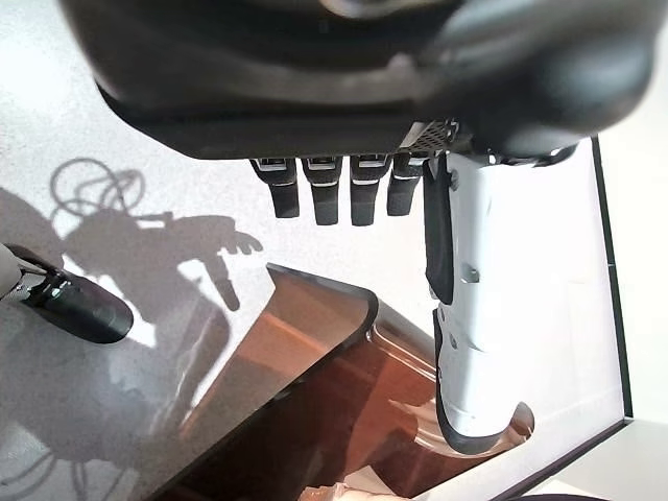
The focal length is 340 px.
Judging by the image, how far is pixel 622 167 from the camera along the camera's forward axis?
129.9 centimetres

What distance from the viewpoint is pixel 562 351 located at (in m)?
1.116

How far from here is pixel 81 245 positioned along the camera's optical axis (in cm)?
45.4

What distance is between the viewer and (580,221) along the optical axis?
1.288 m

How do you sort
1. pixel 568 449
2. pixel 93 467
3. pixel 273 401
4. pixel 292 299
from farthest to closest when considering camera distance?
pixel 568 449 → pixel 292 299 → pixel 93 467 → pixel 273 401

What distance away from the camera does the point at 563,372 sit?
3.632 ft

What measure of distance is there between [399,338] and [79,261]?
1.446 feet

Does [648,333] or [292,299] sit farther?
[648,333]

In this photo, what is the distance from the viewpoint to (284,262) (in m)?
0.612

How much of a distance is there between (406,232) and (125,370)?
0.581m

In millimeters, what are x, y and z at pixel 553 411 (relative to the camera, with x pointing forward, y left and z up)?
(1057, -662, -520)

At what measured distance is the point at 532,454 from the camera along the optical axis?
3.207 ft

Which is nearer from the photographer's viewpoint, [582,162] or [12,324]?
[12,324]

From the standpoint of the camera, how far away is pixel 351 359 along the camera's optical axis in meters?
0.267

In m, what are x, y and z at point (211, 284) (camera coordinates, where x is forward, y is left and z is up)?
(0.538, 0.210, -0.061)

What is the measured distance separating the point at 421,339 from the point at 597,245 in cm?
142.2

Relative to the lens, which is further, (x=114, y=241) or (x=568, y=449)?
(x=568, y=449)

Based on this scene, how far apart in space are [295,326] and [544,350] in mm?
874

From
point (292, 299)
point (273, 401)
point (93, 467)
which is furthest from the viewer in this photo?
point (292, 299)

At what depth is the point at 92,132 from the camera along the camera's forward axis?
0.475 meters

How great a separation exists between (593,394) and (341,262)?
1152 millimetres

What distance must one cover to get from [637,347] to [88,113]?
1.797 m

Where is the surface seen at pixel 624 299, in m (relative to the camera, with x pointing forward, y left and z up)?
(1.316, -1.105, -0.206)
